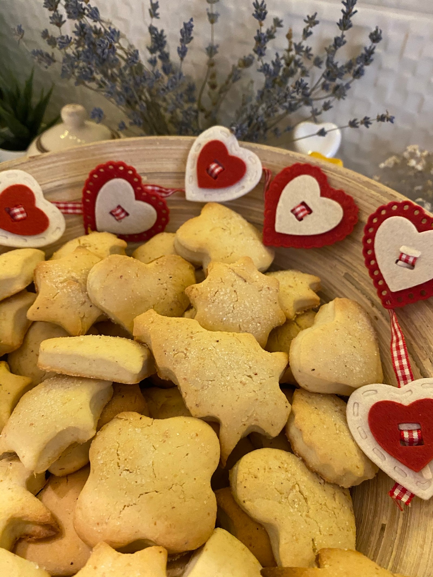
For the log: distance between the felt heart ornament at (306, 210) and the spot at pixel (334, 448) in centimetres? Answer: About 12.4 centimetres.
Please identify which of the spot at pixel (243, 325) and the white felt heart at (232, 151) is nearest the camera. Answer: The spot at pixel (243, 325).
Say the depth of the felt heart ornament at (306, 210). (Unit: centimetres) Answer: About 30.6 centimetres.
From where this photo was taken, how far away is the sugar-dusted cookie at (218, 375) in centimetres? Answer: About 25.6 centimetres.
How far is the red felt heart at (215, 164) located from the spot at pixel (270, 296) in centimetres? Answer: About 8.5 centimetres.
How far would I have to move to get from the white felt heart at (232, 151) to the sugar-dusted cookie at (218, 375) in a straight line in centimetres? Answer: About 13.3 centimetres.
Quick one: depth of the red felt heart at (215, 164) in centimetres? Answer: About 31.9 centimetres.
